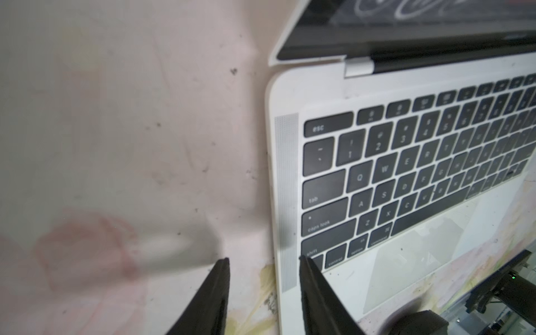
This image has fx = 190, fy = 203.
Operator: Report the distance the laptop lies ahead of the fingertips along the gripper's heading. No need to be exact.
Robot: 3 cm along the approach axis.
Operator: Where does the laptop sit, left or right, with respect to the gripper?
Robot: Right, I think.
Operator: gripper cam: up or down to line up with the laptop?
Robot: In the picture, up.
